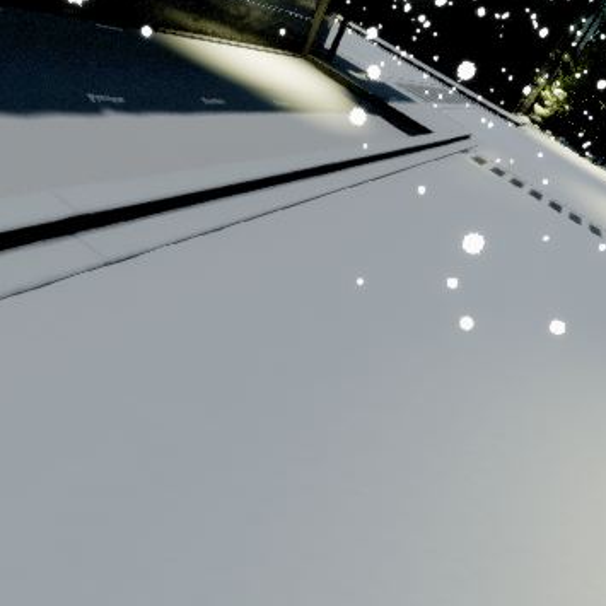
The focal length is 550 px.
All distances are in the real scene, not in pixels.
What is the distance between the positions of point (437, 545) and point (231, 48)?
13.2m

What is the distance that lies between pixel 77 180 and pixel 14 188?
30.6 inches

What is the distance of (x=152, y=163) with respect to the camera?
23.8ft

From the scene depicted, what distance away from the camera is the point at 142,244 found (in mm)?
5033

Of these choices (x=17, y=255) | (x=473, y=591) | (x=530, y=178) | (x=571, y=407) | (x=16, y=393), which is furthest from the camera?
(x=530, y=178)

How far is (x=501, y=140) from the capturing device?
24796mm

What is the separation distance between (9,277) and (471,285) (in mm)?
6248

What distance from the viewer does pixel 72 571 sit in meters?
2.61

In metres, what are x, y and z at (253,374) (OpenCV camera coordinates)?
(-0.39, 0.57, 4.34)

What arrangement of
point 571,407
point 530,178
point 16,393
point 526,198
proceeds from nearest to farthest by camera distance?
point 16,393, point 571,407, point 526,198, point 530,178

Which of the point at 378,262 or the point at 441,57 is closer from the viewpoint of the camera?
the point at 378,262

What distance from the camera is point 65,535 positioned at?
8.92 ft

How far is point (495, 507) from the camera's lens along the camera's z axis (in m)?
4.28

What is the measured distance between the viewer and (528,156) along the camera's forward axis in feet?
81.2

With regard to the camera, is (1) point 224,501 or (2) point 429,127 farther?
(2) point 429,127

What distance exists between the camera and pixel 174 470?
330 centimetres

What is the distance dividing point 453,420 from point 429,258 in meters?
3.73

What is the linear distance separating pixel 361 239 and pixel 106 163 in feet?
11.2

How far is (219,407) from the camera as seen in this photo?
3.89 meters

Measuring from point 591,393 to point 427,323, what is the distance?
2444mm

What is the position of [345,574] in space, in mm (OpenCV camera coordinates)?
(258, 1630, 3217)

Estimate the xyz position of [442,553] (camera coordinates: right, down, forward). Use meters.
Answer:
(0.96, 1.72, 3.67)

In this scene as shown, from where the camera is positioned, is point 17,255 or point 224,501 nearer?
point 224,501
